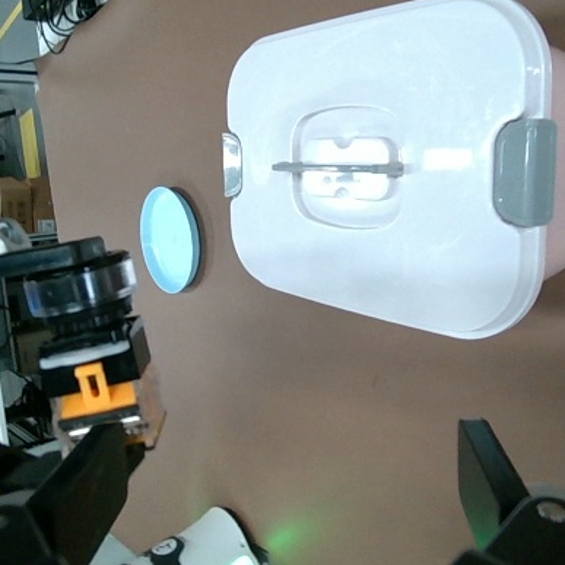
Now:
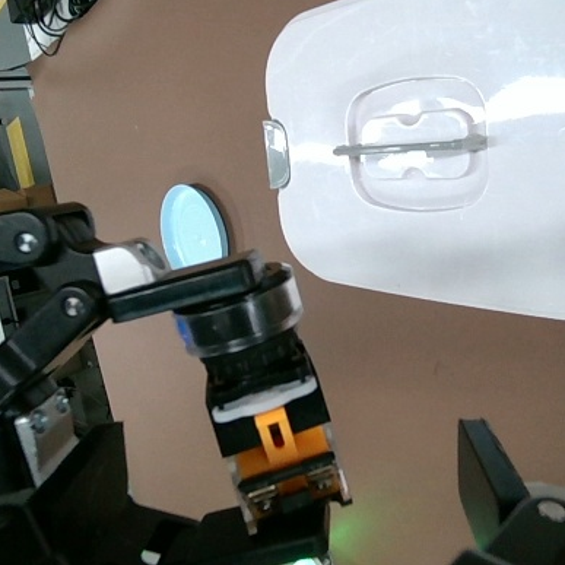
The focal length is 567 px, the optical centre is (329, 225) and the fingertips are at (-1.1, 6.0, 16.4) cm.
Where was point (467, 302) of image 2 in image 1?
[381, 316]
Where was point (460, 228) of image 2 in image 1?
[378, 246]
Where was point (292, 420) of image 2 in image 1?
[108, 374]
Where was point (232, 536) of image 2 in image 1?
[51, 466]
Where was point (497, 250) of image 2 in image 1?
[406, 269]
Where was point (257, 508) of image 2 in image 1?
[74, 445]
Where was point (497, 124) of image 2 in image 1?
[412, 154]
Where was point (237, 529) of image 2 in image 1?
[59, 461]
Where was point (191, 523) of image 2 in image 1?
[32, 458]
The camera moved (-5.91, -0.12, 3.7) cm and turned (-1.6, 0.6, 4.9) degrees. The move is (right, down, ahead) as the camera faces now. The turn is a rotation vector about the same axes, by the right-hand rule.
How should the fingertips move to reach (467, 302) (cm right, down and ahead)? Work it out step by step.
Same point in image 1: (381, 316)
Lens distortion: small
Corrected for the turn = (381, 316) rotated by (1.6, -0.6, -4.9) degrees = (382, 295)
Disparity in x = 382 - 467 = -85 px
Pixels from centre = 382 - 329 = 53 px
Depth = (focal length · move right - pixels from centre · move ahead) / disparity = (567 · (-5.91) - 53 · 3.7) / (-85) = (-3350.97 - 196.1) / (-85) = -3547.07 / (-85) = 41.7 cm
Right of the camera = (x - centre x) · depth / focal length = (467 - 329) · 41.7 / 567 = 10.1 cm
Down from the camera = (y - centre y) · depth / focal length = (302 - 225) · 41.7 / 567 = 5.7 cm
Offset = (right, down, depth) - fingertips = (10.1, 5.7, 41.7) - (-1.1, 6.0, 16.4) = (11.2, -0.3, 25.3) cm
Between the fingers? no
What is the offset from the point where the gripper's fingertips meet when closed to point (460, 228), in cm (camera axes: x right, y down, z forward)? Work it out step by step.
Same point in image 1: (378, 246)
Lens distortion: small
Corrected for the turn = (378, 246) rotated by (1.6, -0.6, -4.9) degrees = (373, 226)
Disparity in x = 373 - 460 = -87 px
Pixels from centre = 373 - 329 = 44 px
Depth = (focal length · move right - pixels from centre · move ahead) / disparity = (567 · (-5.91) - 44 · 3.7) / (-87) = (-3350.97 - 162.8) / (-87) = -3513.77 / (-87) = 40.4 cm
Right of the camera = (x - centre x) · depth / focal length = (460 - 329) · 40.4 / 567 = 9.3 cm
Down from the camera = (y - centre y) · depth / focal length = (228 - 225) · 40.4 / 567 = 0.2 cm
Offset = (right, down, depth) - fingertips = (9.3, 0.2, 40.4) - (-1.1, 6.0, 16.4) = (10.4, -5.8, 24.0) cm
Between the fingers? no
